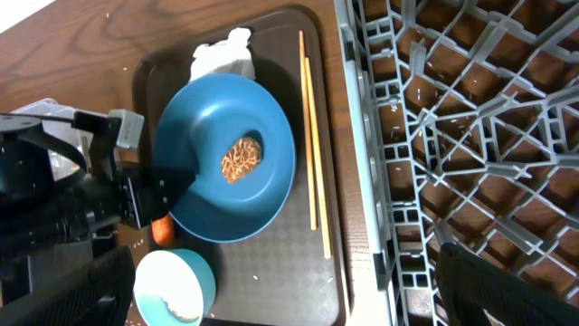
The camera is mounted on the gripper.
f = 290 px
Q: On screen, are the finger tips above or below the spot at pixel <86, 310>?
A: Above
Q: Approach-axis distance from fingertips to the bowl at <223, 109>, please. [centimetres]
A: ~31.5 cm
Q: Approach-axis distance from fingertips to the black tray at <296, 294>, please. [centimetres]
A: ~19.2 cm
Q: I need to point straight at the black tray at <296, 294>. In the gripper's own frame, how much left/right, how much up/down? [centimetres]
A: Right: 1.1 cm, then down: 23.2 cm
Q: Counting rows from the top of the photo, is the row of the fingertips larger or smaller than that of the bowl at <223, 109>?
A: Larger
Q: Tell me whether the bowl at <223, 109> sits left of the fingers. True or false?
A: True
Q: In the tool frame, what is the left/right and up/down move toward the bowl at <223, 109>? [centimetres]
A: Left: 8.6 cm, then down: 2.9 cm
